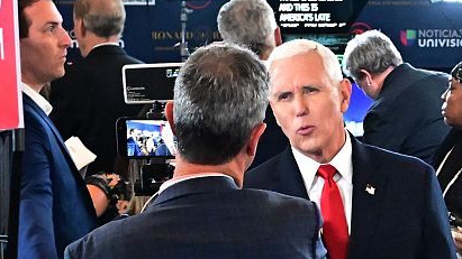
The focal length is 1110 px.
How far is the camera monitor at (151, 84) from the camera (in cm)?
366.6
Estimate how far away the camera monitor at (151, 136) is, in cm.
364.8
